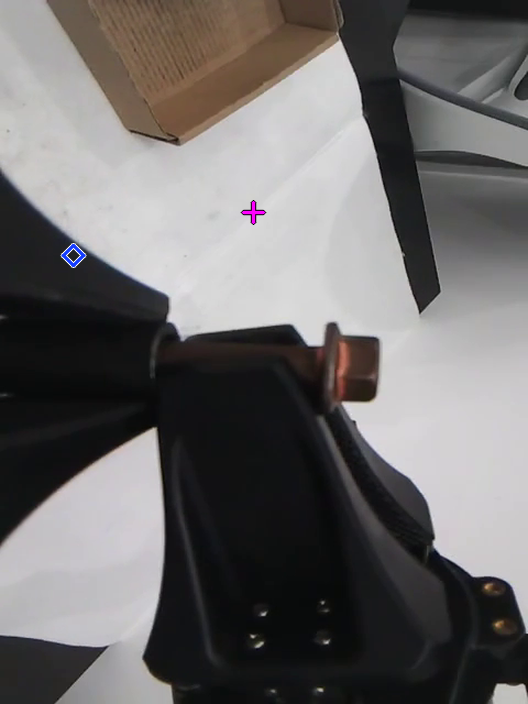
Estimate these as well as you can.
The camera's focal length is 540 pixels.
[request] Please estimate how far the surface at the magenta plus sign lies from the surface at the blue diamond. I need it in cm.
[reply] about 38.3 cm
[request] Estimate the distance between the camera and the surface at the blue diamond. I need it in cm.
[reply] about 8.4 cm
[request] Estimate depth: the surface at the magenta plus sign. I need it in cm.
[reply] about 45.3 cm
